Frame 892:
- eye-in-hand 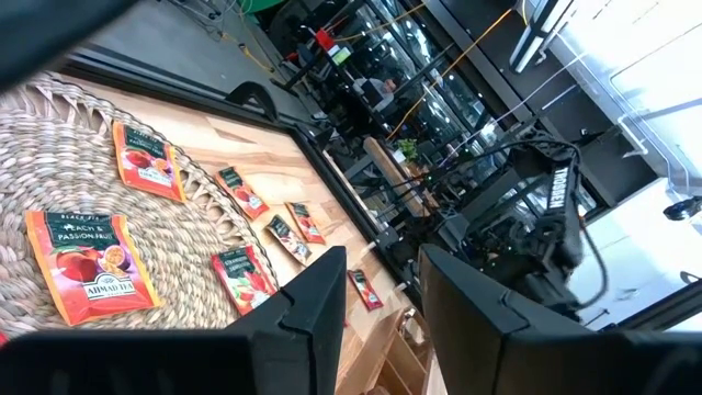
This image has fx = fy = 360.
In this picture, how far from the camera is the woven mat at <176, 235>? 0.31 meters.
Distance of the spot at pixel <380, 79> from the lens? 3.63 meters.
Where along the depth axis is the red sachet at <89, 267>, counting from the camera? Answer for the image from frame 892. 0.22 meters.
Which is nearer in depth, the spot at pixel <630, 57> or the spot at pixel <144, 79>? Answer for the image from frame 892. The spot at pixel <144, 79>.
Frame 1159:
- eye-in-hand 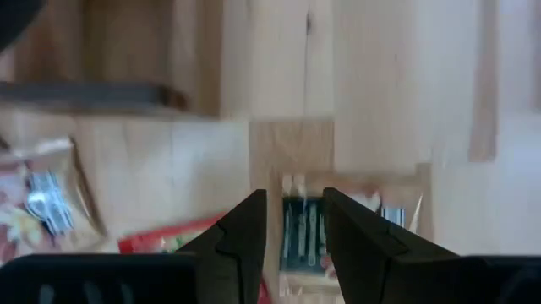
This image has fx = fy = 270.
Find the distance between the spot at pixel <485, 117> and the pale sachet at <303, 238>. 0.12 meters.
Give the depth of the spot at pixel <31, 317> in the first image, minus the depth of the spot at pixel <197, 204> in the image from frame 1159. 0.03 meters.
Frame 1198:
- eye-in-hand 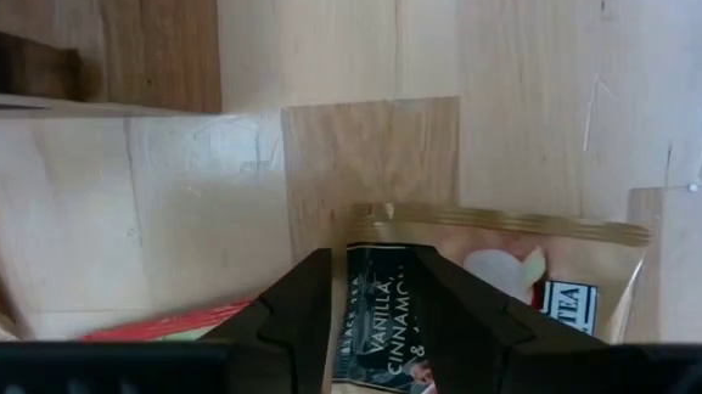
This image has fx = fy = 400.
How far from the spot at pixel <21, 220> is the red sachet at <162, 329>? 0.04 meters.
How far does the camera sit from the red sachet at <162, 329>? 0.10 meters.
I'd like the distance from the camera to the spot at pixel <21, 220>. 0.09 meters.
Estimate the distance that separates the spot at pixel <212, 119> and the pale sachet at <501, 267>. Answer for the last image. 0.08 meters.
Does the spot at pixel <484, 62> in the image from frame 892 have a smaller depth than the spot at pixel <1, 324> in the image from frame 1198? No.
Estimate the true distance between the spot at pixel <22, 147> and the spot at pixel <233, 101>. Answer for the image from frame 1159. 0.12 meters.
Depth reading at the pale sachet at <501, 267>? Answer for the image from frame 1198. 0.09 meters.
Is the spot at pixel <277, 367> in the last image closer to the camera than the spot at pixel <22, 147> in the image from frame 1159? Yes.
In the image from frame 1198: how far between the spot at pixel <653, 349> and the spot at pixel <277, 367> 0.04 meters.
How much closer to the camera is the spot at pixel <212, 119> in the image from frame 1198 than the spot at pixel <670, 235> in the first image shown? 2.98 meters.
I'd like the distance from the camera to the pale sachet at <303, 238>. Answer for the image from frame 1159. 0.15 meters.
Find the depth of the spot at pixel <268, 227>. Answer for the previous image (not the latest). 0.15 meters.
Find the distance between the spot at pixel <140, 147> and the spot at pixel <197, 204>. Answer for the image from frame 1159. 0.04 meters.
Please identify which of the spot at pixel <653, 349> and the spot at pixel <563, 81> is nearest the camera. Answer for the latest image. The spot at pixel <653, 349>.
